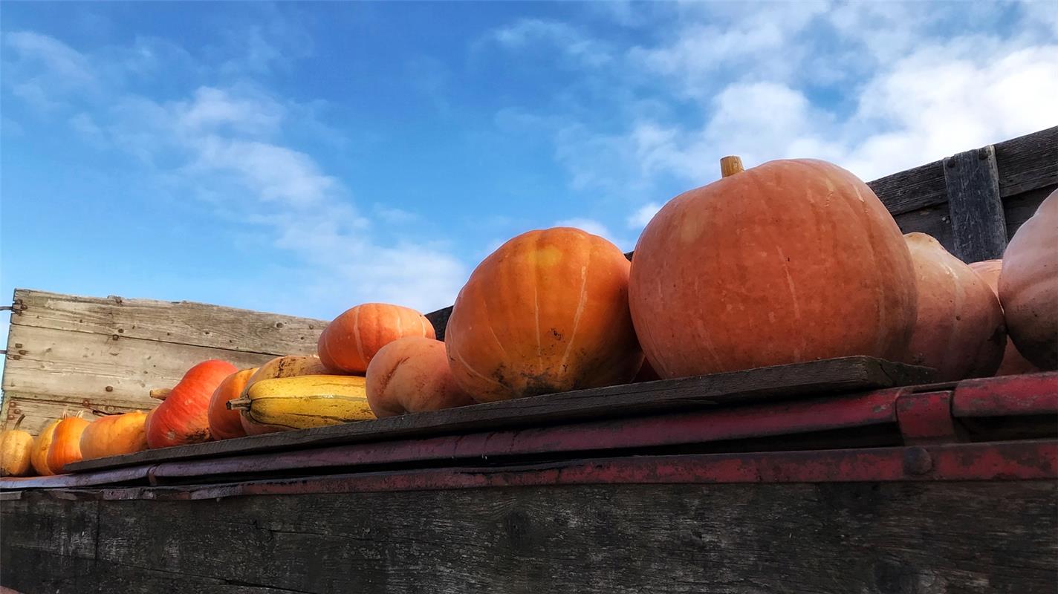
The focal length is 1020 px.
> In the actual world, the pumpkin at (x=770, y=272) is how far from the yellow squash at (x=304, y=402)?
1.24 m
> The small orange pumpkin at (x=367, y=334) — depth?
2.46 m
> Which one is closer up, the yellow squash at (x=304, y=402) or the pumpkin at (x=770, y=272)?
The pumpkin
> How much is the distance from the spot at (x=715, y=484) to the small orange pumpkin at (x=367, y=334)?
1.38 m
